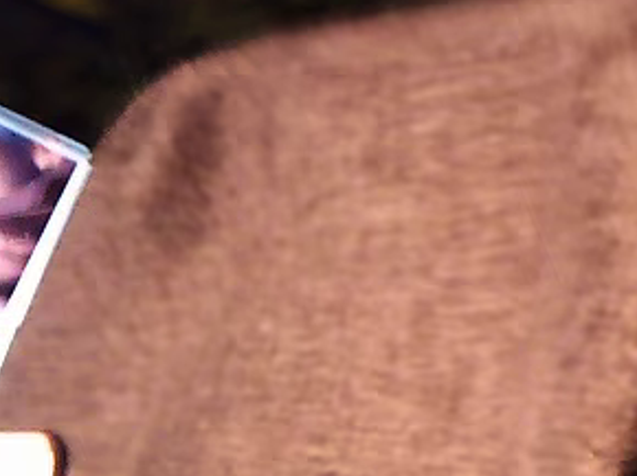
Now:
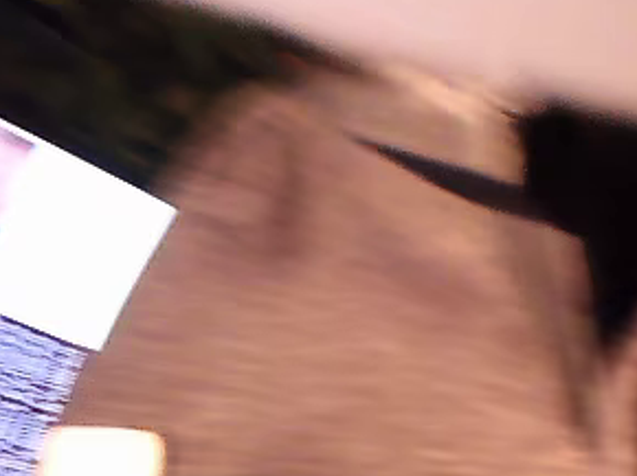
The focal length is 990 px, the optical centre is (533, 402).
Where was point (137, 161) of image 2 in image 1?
hidden
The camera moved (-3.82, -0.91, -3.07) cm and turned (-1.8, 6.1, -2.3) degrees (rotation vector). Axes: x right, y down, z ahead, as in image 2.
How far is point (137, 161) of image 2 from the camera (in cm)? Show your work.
In image 1: hidden, so can't triangulate
Depth ≈ 58.5 cm
